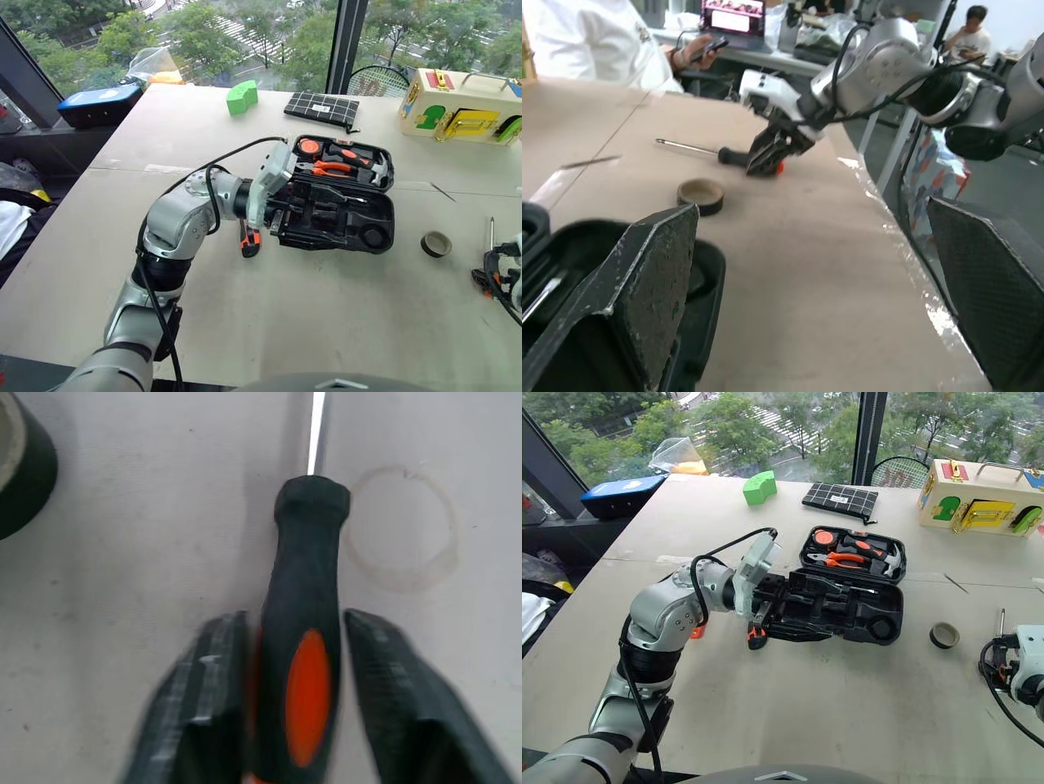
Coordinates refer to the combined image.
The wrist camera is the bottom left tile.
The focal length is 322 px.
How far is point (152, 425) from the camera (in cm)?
11.1
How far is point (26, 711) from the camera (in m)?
0.093
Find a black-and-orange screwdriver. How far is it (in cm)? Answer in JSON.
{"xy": [304, 662], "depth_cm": 8.3}
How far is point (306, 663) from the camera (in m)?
0.083
